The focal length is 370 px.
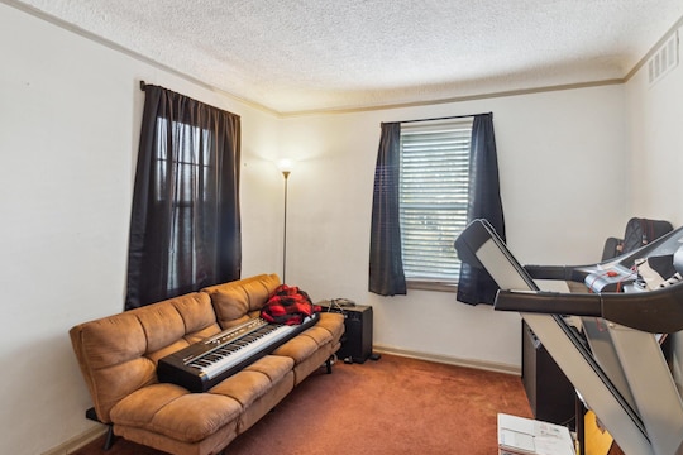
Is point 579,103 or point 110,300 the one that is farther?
point 579,103

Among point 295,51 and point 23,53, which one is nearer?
point 23,53

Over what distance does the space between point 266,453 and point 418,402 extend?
1.25m

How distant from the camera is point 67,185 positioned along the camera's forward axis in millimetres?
2212

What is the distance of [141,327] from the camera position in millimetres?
2292

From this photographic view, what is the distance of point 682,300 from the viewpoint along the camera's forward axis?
107cm

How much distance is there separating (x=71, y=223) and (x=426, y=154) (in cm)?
306

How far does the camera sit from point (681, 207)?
7.44 feet

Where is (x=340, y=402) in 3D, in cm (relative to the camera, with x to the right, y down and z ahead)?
(-1, 134, 291)

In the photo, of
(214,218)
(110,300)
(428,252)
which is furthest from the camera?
(428,252)

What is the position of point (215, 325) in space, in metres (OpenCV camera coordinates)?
(-0.99, 0.77, 2.91)

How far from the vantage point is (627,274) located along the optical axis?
5.49 feet

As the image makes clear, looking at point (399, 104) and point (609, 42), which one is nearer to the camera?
point (609, 42)

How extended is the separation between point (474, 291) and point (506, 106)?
1737 millimetres

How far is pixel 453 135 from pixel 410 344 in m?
2.14

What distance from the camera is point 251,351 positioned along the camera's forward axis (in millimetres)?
2532

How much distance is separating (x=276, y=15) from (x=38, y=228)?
73.8 inches

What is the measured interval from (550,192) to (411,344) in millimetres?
1946

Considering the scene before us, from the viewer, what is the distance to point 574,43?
106 inches

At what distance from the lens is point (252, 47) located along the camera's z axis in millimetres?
2677

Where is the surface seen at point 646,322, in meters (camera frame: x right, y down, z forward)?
(0.84, 0.26, 1.09)

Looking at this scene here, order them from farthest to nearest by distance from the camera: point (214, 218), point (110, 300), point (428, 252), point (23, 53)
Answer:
point (428, 252) → point (214, 218) → point (110, 300) → point (23, 53)

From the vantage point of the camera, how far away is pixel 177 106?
2.87 m
